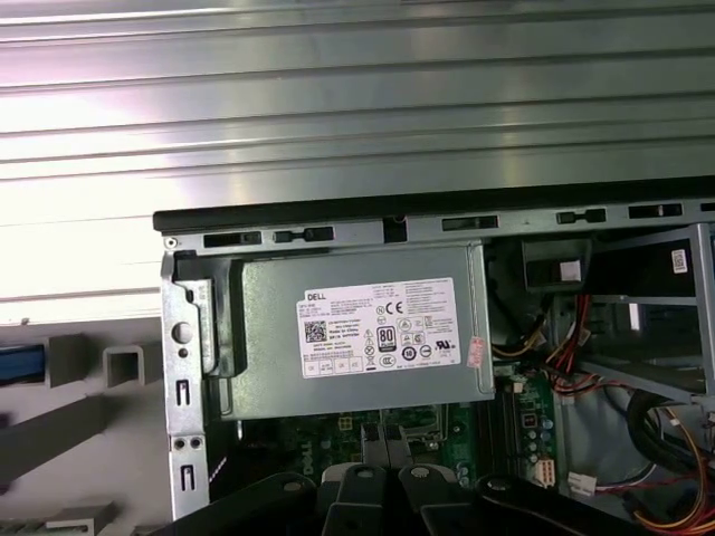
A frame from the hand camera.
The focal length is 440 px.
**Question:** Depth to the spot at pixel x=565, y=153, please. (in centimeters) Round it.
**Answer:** Approximately 39 centimeters.

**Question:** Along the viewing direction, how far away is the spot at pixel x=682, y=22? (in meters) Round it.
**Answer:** I'd say 0.39 meters.

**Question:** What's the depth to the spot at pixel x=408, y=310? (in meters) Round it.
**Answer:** 0.22 meters or so.

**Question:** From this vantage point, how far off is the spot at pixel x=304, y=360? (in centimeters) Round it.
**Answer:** The camera is 21 centimeters from the spot at pixel x=304, y=360.

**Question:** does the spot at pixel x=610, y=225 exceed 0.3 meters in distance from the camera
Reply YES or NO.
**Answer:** NO

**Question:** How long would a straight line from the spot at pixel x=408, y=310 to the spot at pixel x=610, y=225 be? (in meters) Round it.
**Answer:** Around 0.11 meters, point to point.

